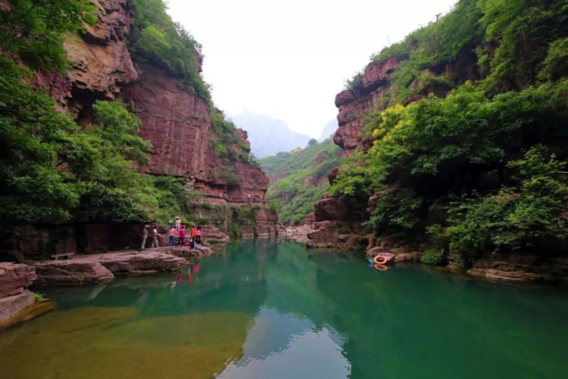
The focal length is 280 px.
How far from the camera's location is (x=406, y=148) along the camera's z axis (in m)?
13.3

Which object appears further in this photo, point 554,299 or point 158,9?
point 158,9

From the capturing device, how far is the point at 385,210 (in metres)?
14.8

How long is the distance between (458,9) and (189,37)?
25719 millimetres

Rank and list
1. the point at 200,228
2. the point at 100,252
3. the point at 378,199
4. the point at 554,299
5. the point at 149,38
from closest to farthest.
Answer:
the point at 554,299 < the point at 100,252 < the point at 378,199 < the point at 200,228 < the point at 149,38

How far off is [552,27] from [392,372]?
46.7ft

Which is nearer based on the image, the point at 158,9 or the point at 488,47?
the point at 488,47

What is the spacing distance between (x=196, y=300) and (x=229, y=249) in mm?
13343

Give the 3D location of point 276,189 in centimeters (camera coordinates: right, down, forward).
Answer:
(-177, 0, 6969)

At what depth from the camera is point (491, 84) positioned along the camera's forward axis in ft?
43.1

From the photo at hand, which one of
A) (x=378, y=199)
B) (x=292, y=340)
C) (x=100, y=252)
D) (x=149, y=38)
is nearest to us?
(x=292, y=340)

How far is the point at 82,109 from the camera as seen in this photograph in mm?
16250

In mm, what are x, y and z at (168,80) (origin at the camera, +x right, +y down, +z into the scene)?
(-11239, -10657, 27297)

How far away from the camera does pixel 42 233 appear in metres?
8.77

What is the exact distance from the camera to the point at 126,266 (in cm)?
953

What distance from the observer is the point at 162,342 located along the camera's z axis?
4504mm

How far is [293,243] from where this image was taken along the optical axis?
92.3 feet

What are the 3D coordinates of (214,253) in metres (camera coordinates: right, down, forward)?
(-4.16, 3.84, 16.70)

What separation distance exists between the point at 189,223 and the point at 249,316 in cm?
1601

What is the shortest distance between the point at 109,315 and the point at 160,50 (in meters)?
26.4

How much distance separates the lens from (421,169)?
12359 millimetres

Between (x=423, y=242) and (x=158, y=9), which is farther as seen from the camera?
(x=158, y=9)

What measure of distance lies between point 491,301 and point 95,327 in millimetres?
8669
